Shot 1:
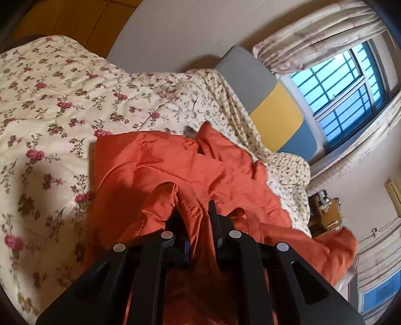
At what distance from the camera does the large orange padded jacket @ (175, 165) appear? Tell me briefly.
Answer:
Estimated at 0.200m.
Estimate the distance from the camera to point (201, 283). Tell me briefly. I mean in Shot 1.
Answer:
Looks like 0.069m.
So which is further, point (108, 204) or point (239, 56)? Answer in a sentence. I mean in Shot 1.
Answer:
My answer is point (239, 56).
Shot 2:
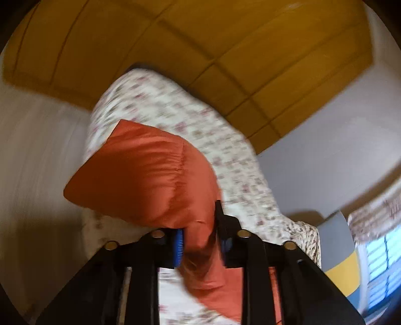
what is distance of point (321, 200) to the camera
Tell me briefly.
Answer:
1.095m, roughly.
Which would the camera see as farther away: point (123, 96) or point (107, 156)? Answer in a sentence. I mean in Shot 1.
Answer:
Point (123, 96) is further away.
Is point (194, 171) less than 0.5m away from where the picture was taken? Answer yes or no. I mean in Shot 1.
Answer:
Yes.
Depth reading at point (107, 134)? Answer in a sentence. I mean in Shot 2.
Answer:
Its depth is about 0.214m.
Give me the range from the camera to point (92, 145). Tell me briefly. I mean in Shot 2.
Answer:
Depth: 0.204m.
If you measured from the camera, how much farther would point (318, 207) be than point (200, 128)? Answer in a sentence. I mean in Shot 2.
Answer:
It's 0.675m deeper.
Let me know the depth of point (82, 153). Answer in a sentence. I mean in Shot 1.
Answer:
Point (82, 153) sits about 0.166m away.
